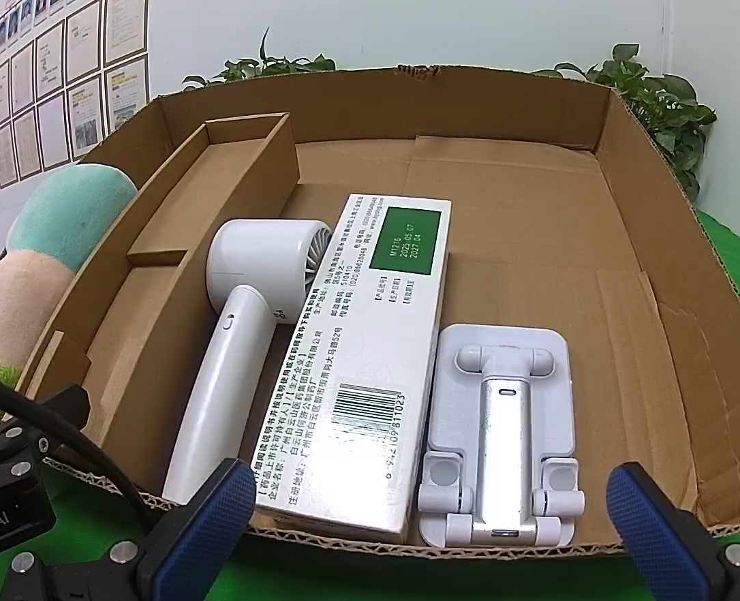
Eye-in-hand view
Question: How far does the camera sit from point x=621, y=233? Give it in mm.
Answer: 246 mm

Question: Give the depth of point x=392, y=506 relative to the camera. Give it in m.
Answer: 0.122 m

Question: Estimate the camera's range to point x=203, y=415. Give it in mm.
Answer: 155 mm

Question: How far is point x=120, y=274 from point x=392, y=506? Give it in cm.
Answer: 21.1 cm

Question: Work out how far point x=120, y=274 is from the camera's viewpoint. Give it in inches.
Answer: 9.0 in

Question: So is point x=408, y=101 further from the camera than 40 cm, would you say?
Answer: no

